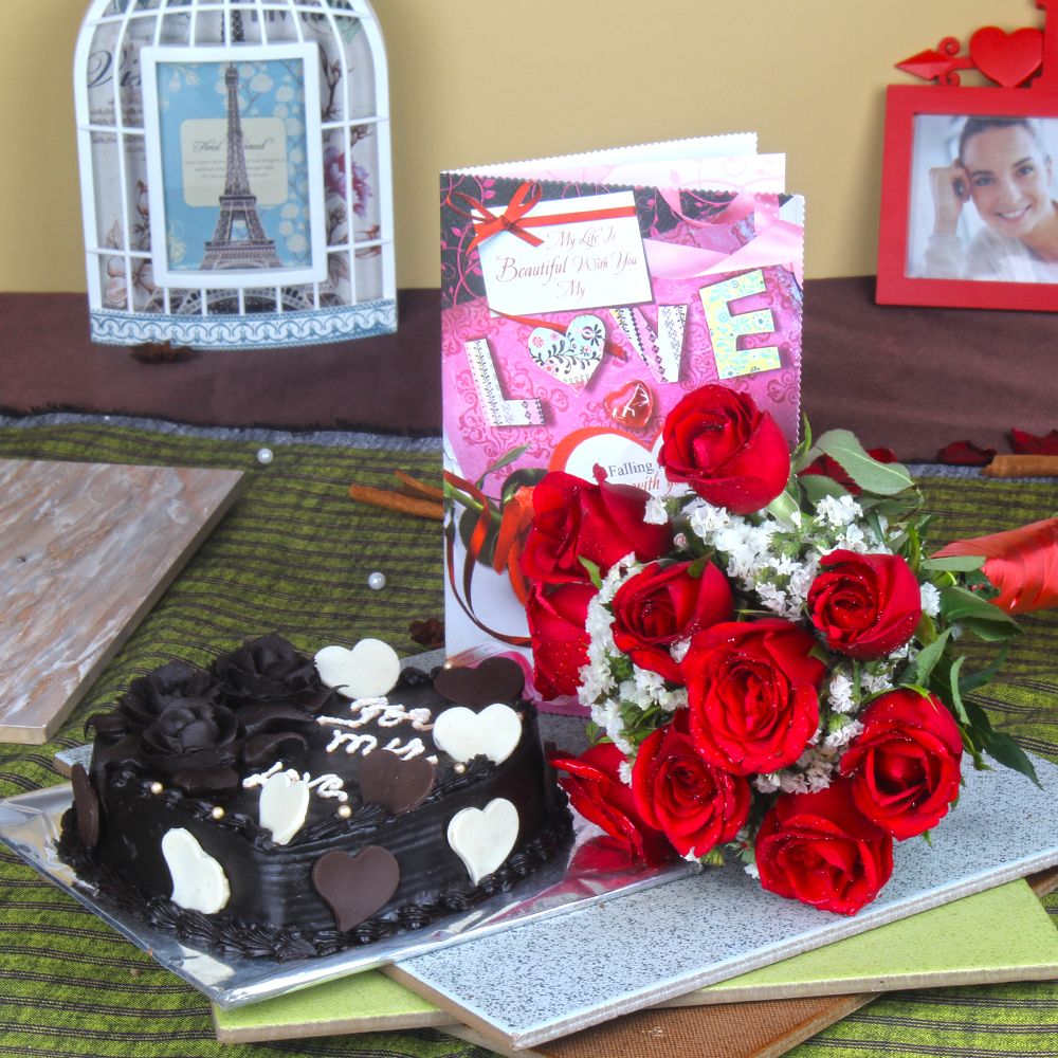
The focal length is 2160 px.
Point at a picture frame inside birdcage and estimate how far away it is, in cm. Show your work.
Pixel: (235, 165)
Endpoints: (224, 49), (245, 286)
Size in the image = √((245 - 224)² + (286 - 49)²) = 238 px
True size ≈ 13.3 cm
Distance from the camera = focal length · true size / size in the image = 2160 · 13.3 / 238 = 120.7 cm
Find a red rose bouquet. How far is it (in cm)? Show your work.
Pixel: (766, 652)
Endpoints: (563, 474), (931, 825)
Size in the image = √((931 - 563)² + (825 - 474)²) = 509 px
True size ≈ 16.3 cm
Distance from the camera = focal length · true size / size in the image = 2160 · 16.3 / 509 = 69.2 cm
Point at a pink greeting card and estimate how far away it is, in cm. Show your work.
Pixel: (598, 333)
Endpoints: (445, 638), (742, 134)
Size in the image = √((742 - 445)² + (638 - 134)²) = 585 px
True size ≈ 22.4 cm
Distance from the camera = focal length · true size / size in the image = 2160 · 22.4 / 585 = 82.7 cm
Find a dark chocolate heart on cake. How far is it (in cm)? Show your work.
Pixel: (481, 682)
Endpoints: (434, 688), (525, 678)
Size in the image = √((525 - 434)² + (688 - 678)²) = 92 px
True size ≈ 3.2 cm
Distance from the camera = focal length · true size / size in the image = 2160 · 3.2 / 92 = 75.1 cm
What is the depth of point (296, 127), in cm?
120.9
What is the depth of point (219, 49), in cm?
119.1
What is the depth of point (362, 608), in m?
0.960
